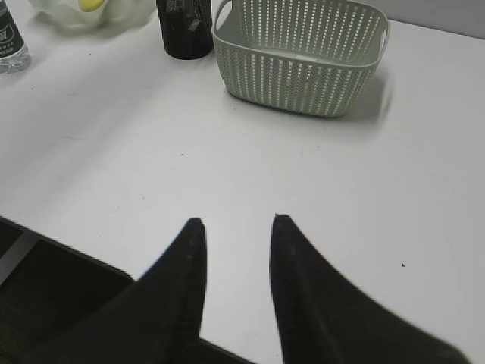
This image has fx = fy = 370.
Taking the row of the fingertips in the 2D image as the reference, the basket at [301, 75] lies above it.
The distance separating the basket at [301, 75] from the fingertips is 0.34 m.
